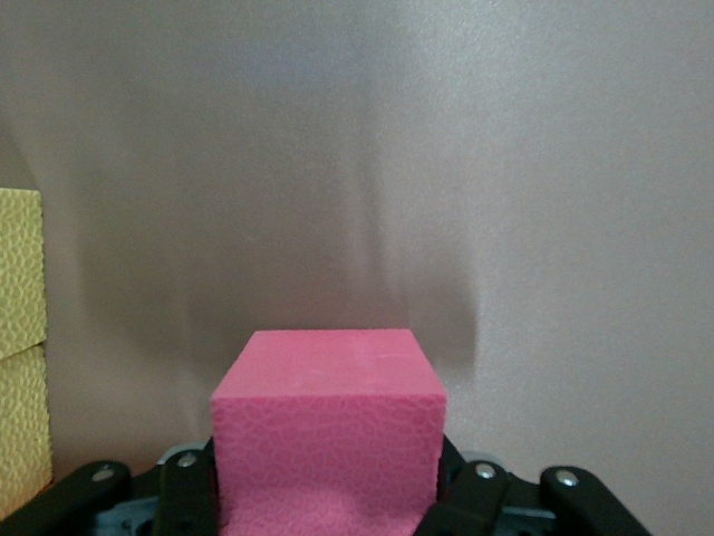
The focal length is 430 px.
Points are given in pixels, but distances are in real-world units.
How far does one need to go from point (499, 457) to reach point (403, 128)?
134 millimetres

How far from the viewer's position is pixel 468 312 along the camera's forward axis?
0.166 m

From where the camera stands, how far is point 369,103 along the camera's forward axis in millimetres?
156

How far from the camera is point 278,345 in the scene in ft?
0.465

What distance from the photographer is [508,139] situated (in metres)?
0.156

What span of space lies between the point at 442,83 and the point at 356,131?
0.035 metres

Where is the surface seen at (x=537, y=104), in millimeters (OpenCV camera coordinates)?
(63, -60, 154)

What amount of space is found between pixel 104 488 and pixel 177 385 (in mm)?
73

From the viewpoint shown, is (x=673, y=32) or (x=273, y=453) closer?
(x=273, y=453)

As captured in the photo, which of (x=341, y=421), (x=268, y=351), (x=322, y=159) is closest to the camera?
(x=341, y=421)

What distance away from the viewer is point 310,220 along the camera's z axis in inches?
6.37

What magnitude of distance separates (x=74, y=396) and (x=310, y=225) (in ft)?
0.397

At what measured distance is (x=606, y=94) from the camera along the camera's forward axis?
153mm

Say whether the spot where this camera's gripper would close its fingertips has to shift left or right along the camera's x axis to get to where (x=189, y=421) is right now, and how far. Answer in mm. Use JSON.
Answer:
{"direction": "left", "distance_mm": 59}

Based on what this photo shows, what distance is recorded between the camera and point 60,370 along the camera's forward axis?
0.571 feet

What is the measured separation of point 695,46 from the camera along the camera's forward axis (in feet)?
0.492

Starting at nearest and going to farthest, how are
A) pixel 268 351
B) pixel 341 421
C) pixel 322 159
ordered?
pixel 341 421
pixel 268 351
pixel 322 159

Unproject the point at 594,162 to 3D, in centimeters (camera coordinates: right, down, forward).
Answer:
(8.5, -4.0, 15.6)

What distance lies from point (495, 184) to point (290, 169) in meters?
0.076

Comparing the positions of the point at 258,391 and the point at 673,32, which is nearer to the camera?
the point at 258,391

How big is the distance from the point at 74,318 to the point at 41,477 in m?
0.066

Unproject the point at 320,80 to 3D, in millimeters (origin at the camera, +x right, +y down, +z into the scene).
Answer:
(-14, -69, 155)

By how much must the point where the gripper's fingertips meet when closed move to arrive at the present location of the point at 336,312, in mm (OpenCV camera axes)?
(1, -47, 2)

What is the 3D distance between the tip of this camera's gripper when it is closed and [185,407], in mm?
62

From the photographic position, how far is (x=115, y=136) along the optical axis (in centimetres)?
16.0

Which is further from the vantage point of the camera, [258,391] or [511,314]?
[511,314]
